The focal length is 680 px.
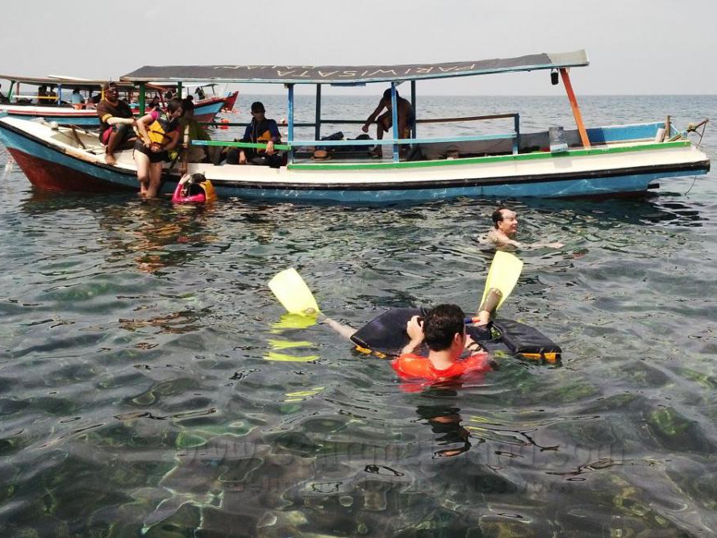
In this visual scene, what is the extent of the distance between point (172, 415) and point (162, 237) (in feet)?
20.0

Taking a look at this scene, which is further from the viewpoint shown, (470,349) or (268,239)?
(268,239)

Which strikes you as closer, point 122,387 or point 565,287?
point 122,387

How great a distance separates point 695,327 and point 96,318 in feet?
20.3

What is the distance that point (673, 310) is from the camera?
7.26 metres

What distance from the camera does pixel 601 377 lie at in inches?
220

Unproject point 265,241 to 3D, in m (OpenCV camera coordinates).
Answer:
(-1.42, -0.42, 10.65)

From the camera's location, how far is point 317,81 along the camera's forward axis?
12.7 metres

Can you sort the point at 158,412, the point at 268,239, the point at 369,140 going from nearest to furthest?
the point at 158,412 → the point at 268,239 → the point at 369,140

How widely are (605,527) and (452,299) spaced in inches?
166

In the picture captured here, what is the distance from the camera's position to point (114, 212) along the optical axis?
12672 mm

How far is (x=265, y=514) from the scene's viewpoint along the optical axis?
154 inches

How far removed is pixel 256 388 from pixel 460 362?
1.68m

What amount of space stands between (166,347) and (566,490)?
12.9 ft

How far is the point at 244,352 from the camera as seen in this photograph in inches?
250

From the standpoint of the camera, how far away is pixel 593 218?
38.0ft

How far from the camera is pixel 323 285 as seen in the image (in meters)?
8.49

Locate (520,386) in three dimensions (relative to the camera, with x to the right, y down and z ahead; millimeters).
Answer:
(1317, 956, 5479)

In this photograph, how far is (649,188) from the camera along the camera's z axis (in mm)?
12826

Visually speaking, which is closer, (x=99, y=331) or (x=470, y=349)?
(x=470, y=349)

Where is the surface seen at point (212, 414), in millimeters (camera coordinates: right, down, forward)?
(-1079, 1083, 5143)

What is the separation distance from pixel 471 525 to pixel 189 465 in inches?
72.7

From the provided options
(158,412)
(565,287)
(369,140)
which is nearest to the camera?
(158,412)
